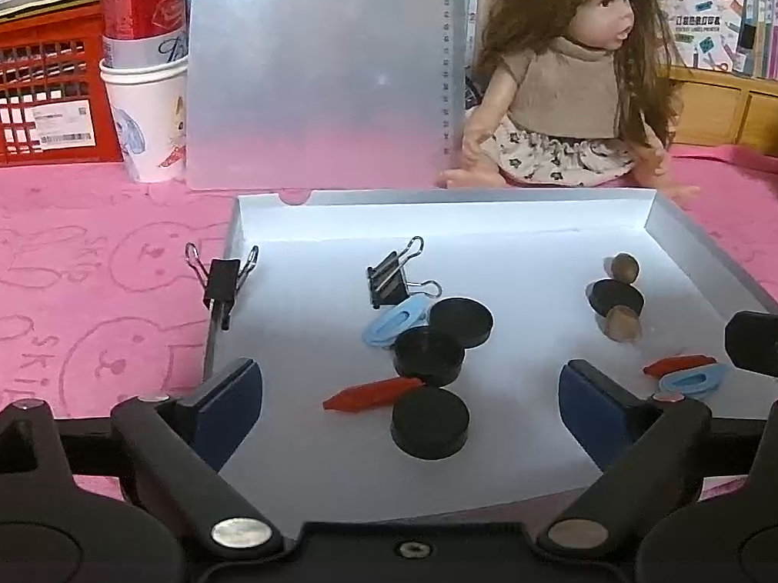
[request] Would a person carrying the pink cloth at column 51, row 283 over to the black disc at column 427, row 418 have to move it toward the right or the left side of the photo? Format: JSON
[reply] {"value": "right"}
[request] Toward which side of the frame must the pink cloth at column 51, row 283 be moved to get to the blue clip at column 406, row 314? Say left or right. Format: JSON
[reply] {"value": "right"}
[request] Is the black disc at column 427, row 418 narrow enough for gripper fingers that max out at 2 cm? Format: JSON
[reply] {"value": false}
